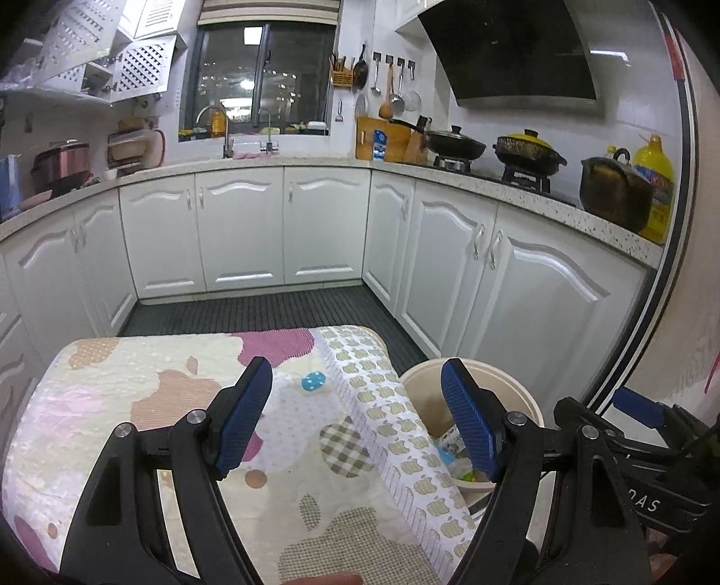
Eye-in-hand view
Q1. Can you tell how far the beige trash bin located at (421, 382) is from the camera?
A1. The beige trash bin located at (421, 382) sits about 472 mm away.

